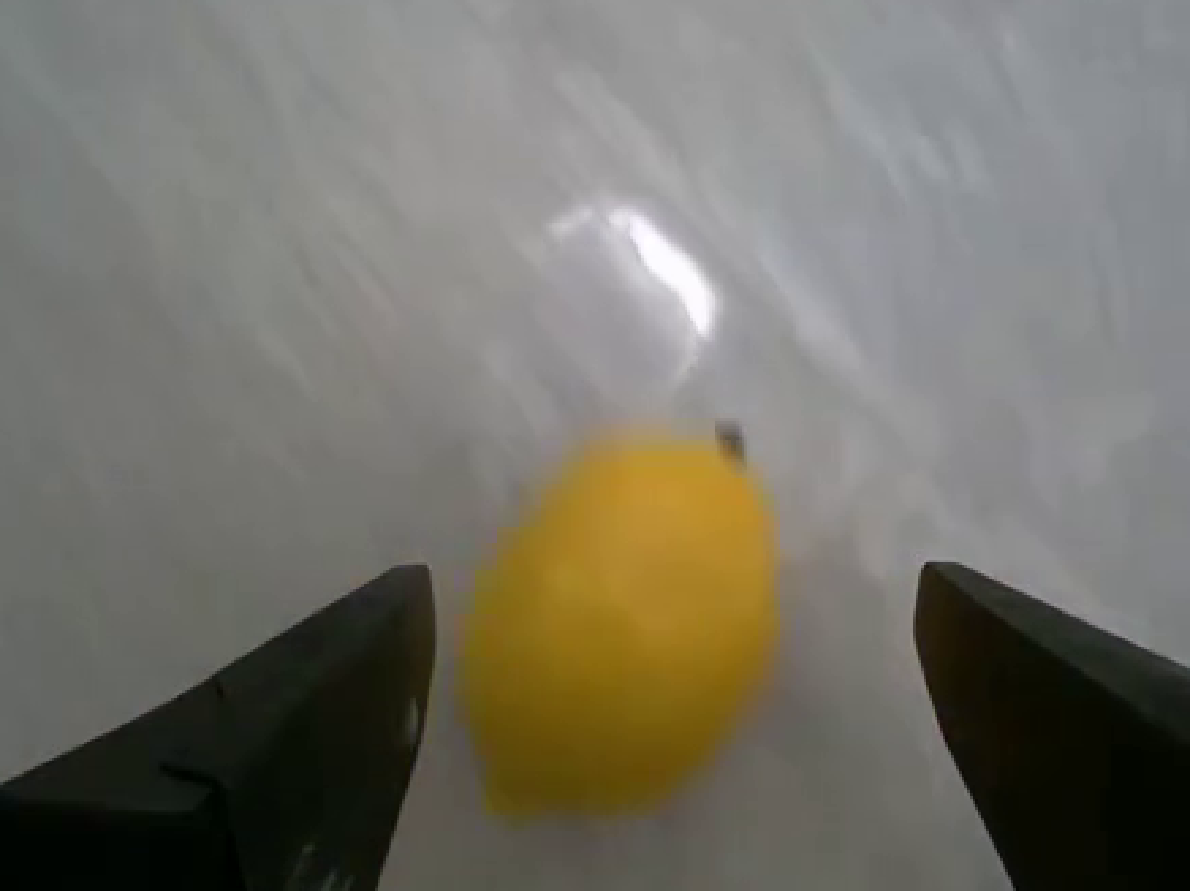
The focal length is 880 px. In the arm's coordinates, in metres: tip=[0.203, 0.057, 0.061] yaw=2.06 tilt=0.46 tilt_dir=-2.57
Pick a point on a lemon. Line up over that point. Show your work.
Lemon: pixel (618, 617)
Going straight down, the gripper lands at: (669, 590)
Error right in the image ≈ -0.008 m
Error up in the image ≈ -0.005 m
Image right, in the arm's axes = (cos(yaw), sin(yaw)) = (cos(2.06), sin(2.06)) = (-0.470, 0.883)
Image up, in the arm's axes = (-sin(yaw), cos(yaw)) = (-0.883, -0.470)
Move = error right * image right + error up * image up = -0.008 * (-0.470, 0.883) + (-0.005) * (-0.883, -0.470) = (0.008, -0.005) m
Goal = tip + move = (0.203, 0.057) + (0.008, -0.005) = (0.211, 0.052) m
Length of the move = sqrt(0.008^2 + (-0.005)^2) = 0.009 m
Lined up before the move (within 0.02 m)? 0.009 < 0.02, so yes
